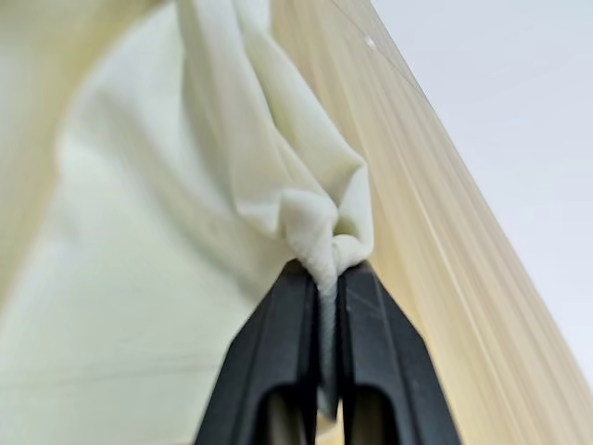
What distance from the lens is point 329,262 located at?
0.231ft

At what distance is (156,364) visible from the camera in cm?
13.2

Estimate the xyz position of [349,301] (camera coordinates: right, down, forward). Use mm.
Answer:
(10, 14, 64)

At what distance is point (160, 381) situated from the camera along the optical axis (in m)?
0.13

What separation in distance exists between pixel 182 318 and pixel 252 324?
0.10 meters

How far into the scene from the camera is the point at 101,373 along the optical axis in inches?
4.85

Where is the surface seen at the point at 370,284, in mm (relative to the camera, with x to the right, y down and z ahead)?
(16, 11, 68)

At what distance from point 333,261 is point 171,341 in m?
0.11

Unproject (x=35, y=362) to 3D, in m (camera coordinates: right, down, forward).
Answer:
(-0.112, 0.051, 0.115)

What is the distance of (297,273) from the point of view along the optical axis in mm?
72

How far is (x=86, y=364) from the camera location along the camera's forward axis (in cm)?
12.2

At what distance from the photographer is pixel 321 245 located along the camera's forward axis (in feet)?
0.24

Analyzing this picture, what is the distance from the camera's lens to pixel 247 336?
62 mm

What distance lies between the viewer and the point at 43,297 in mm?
125

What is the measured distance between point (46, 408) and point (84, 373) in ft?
0.06
